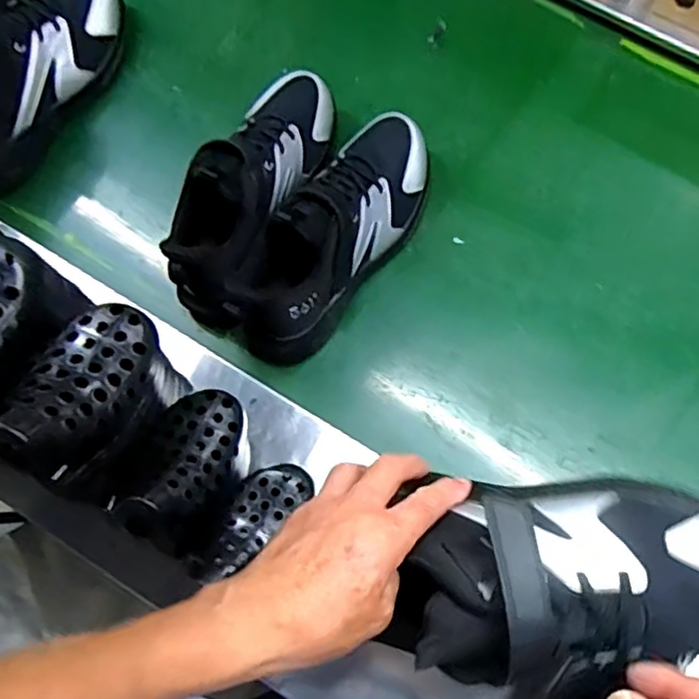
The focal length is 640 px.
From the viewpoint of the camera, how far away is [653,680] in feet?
0.905

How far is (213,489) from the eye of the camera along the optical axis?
0.502 meters

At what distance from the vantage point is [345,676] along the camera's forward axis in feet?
2.335

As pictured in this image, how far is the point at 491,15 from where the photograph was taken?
0.804 meters

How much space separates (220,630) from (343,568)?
6.7cm

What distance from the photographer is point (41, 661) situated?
305 mm

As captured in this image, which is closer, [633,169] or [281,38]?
[633,169]

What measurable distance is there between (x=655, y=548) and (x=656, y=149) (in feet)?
1.761

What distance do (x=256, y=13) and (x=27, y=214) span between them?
37.2 cm

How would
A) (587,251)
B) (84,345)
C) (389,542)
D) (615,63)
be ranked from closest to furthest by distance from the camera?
(389,542) < (84,345) < (587,251) < (615,63)

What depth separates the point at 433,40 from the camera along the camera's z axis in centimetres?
80.4

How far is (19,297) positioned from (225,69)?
468 mm

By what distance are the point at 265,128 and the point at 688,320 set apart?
1.593 ft

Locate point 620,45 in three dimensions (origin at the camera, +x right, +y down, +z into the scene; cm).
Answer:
(31.7, -34.2, 76.4)

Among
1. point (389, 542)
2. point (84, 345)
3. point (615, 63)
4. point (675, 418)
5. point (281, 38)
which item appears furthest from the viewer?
point (281, 38)

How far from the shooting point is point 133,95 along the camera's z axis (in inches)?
32.57

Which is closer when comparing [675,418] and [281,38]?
[675,418]

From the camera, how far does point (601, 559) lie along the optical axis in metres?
0.341

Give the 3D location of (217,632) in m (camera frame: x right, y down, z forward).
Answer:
(-0.064, 0.141, 0.303)

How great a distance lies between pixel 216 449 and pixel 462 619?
25.8 cm

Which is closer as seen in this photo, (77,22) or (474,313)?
(474,313)

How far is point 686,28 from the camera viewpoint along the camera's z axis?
73.0 centimetres

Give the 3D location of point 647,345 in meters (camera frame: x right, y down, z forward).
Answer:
(0.314, -0.001, 0.646)
